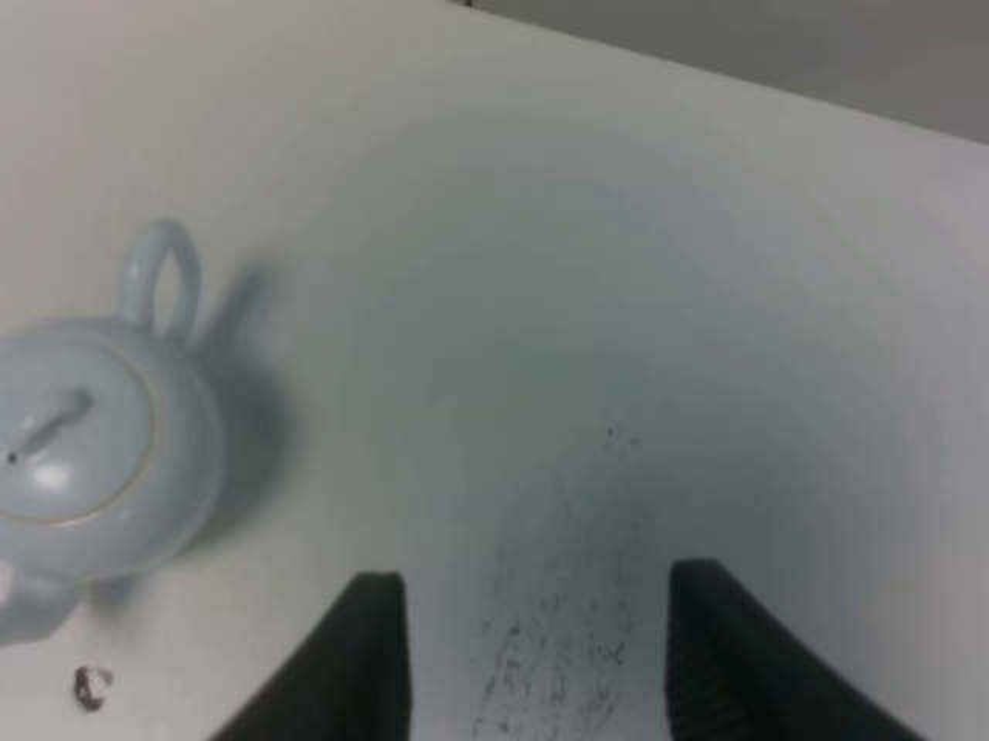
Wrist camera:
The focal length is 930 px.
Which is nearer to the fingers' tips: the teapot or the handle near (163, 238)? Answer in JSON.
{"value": "teapot"}
